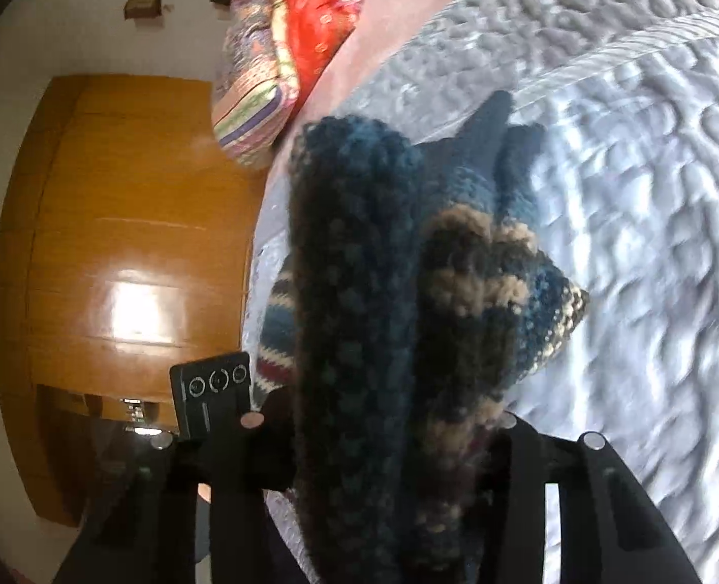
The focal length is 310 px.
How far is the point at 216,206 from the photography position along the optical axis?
6.028 feet

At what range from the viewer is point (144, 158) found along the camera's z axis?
161.3cm

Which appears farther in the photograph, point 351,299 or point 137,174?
point 137,174

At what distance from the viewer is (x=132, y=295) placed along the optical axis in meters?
1.610

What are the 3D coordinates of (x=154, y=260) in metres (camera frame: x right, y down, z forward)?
(-1.293, -0.190, 1.671)

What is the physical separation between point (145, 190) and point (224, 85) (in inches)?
65.07

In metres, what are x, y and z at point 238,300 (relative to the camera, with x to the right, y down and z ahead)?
(-0.764, 0.055, 1.893)

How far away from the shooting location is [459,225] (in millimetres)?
71

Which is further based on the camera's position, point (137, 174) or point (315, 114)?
point (137, 174)

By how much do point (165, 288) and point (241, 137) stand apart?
1501 mm

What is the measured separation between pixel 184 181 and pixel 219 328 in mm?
986

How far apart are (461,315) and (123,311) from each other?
2147 millimetres

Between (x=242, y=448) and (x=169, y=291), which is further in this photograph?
(x=169, y=291)

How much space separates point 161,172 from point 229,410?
204.5 cm

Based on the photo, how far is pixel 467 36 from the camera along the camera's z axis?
0.186 meters

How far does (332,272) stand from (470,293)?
3.2cm

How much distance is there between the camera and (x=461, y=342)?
6.8 cm

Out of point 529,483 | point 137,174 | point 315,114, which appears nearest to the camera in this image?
point 529,483

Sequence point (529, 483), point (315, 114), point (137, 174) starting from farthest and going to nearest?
point (137, 174)
point (315, 114)
point (529, 483)

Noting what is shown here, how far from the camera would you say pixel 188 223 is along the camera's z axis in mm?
1761

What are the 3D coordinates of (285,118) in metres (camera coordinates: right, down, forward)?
(-0.153, -0.344, 0.549)

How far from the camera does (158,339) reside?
1.677 m

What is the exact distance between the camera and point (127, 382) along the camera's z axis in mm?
1567
